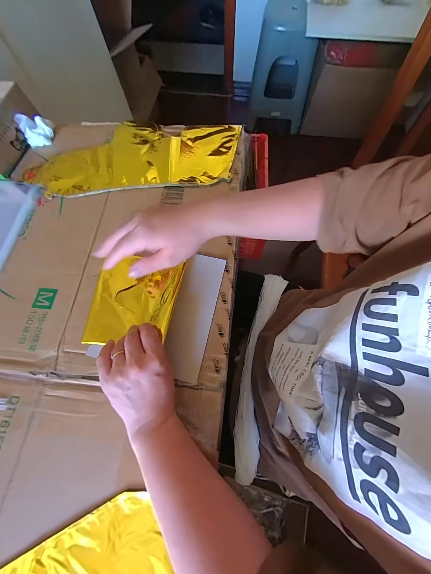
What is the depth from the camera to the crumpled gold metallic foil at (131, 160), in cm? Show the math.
Edges: (28, 169), (236, 153)
Real size across the view: about 41.6 cm
Size in the image = sqrt((236 - 28)^2 + (169 - 153)^2) = 209 px
Focal length: about 210 px
Distance = focal length * real size / size in the image = 210 * 41.6 / 209 = 41.8 cm
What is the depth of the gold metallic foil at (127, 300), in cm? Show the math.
Edges: (81, 342), (185, 263)
Real size across the view: about 19.6 cm
Size in the image = sqrt((185 - 81)^2 + (342 - 263)^2) = 131 px
Distance = focal length * real size / size in the image = 210 * 19.6 / 131 = 31.4 cm
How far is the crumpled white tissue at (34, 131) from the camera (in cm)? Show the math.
Edges: (17, 126), (55, 126)
Real size across the view: about 7.8 cm
Size in the image = 55 - 17 = 38 px
Distance = focal length * real size / size in the image = 210 * 7.8 / 38 = 43.1 cm
